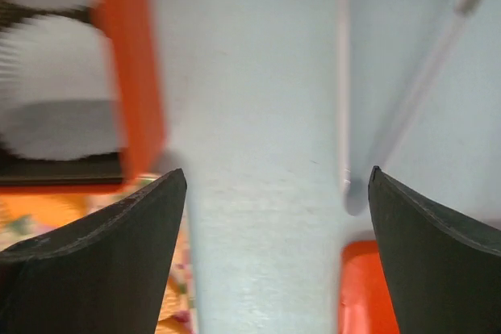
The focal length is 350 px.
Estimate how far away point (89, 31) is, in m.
0.21
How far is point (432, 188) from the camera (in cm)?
26.5
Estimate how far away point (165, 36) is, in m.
0.23
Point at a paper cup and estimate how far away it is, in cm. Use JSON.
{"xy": [42, 91], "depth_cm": 22.7}
